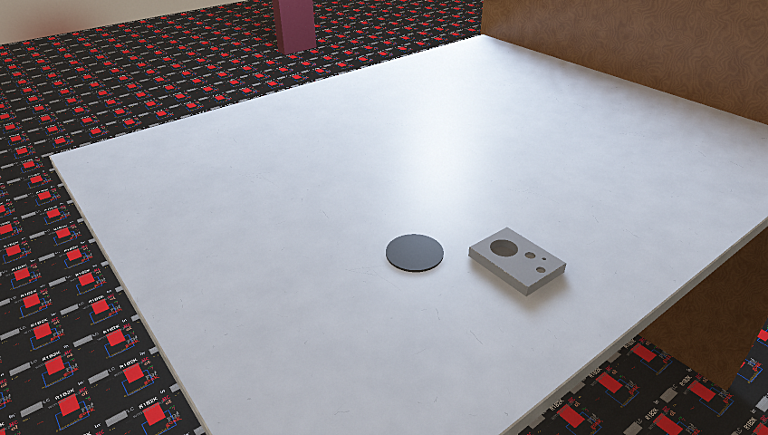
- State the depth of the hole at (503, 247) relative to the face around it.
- roughly 1.4 centimetres
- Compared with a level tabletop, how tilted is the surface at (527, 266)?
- roughly 0°
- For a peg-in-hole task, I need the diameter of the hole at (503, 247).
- roughly 4.2 centimetres
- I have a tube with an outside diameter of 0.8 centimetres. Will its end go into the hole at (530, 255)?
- yes
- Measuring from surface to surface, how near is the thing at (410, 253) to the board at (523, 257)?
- roughly 3.8 centimetres
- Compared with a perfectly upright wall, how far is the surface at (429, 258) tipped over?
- roughly 90°
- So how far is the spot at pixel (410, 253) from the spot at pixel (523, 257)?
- roughly 16.6 centimetres
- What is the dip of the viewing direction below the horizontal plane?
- roughly 35°
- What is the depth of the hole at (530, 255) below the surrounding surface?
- roughly 0.5 centimetres
